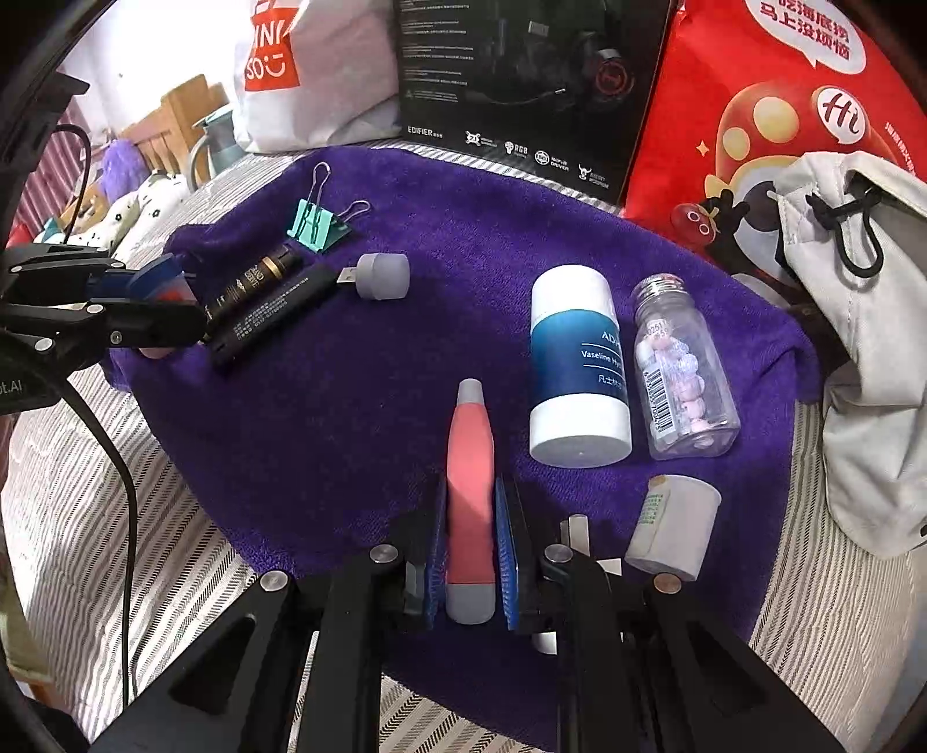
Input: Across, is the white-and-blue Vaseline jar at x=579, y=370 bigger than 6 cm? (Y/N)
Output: N
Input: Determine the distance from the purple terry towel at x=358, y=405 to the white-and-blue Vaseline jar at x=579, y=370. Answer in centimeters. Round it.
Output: Around 9 cm
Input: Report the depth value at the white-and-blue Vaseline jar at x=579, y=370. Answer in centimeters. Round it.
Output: Around 11 cm
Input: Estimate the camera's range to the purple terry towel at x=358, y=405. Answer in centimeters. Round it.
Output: Around 14 cm
